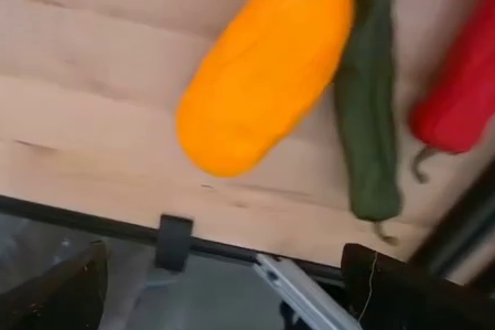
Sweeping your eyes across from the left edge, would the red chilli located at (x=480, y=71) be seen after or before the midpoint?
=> After
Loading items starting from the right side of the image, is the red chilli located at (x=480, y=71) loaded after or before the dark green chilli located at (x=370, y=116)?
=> Before
